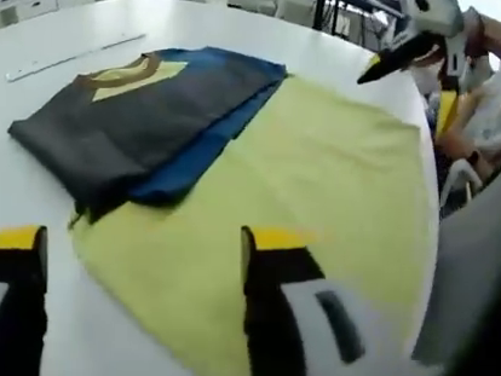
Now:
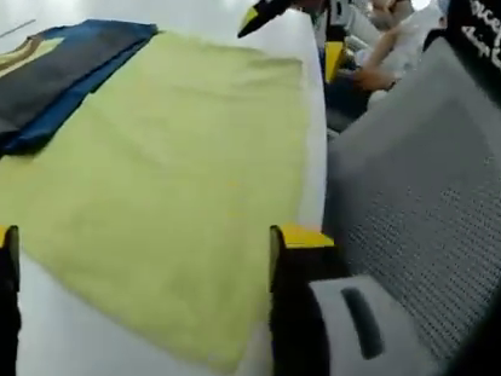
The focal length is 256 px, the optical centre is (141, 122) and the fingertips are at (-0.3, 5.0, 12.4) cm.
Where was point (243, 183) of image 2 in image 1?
[384, 264]
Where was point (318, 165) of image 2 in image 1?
[432, 249]
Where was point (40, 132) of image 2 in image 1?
[180, 182]
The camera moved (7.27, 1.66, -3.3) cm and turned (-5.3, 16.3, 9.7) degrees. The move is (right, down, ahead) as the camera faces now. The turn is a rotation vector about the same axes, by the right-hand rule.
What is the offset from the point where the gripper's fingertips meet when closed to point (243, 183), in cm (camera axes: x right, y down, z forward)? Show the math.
Match in image 1: (384, 264)
Lens distortion: too large to triangulate
Depth ≈ 18.1 cm
Right of the camera ≈ 7.8 cm
Down from the camera ≈ 4.6 cm
Offset = (right, down, depth) − fingertips = (7.8, 4.6, 18.1) − (-0.3, 5.0, 12.4) = (8.1, -0.4, 5.7) cm
If I closed now, would that point be between the fingertips? no
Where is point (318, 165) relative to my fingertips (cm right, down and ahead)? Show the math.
Match in image 1: (432, 249)
Lens distortion: too large to triangulate
Depth ≈ 18.9 cm
Right of the camera ≈ 16.1 cm
Down from the camera ≈ 3.9 cm
Offset = (right, down, depth) − fingertips = (16.1, 3.9, 18.9) − (-0.3, 5.0, 12.4) = (16.4, -1.1, 6.5) cm
If I closed now, would that point be between the fingertips? no
